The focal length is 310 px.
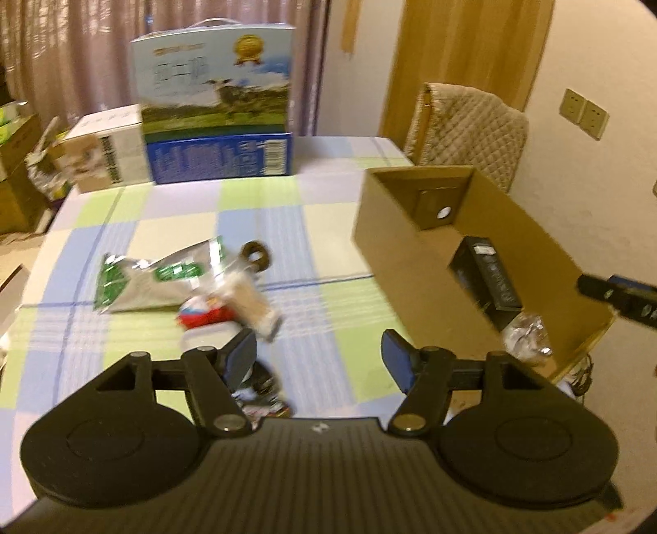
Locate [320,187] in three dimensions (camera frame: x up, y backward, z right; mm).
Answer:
(141, -581, 1)

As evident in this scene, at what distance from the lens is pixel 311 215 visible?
518 millimetres

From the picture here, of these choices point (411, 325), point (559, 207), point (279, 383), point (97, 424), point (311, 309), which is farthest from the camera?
point (559, 207)

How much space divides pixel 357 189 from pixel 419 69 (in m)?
0.398

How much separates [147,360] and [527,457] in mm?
106

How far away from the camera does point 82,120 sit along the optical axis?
0.463 metres

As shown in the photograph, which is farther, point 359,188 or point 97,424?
point 359,188

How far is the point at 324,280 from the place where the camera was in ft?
1.392

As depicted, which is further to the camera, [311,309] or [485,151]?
[485,151]

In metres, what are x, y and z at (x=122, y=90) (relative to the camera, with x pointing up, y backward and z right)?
(0.869, -1.144, -1.007)

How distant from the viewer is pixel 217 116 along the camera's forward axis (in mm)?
476

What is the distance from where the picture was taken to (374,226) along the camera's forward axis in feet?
1.312

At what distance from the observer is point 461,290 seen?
0.257 m

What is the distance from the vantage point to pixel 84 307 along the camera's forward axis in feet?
1.103

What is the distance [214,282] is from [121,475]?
33.8 centimetres

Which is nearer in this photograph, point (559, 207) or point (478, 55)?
point (478, 55)

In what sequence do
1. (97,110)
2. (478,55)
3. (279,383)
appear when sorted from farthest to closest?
(97,110) > (478,55) > (279,383)

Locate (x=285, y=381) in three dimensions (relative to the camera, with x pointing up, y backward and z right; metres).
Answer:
(-0.133, -0.317, -0.038)

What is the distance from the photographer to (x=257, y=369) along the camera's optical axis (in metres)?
0.302

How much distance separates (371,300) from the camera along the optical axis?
16.06 inches

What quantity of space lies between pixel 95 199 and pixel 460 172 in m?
0.684

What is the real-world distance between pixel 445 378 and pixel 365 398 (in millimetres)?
260

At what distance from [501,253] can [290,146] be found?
1.378 ft
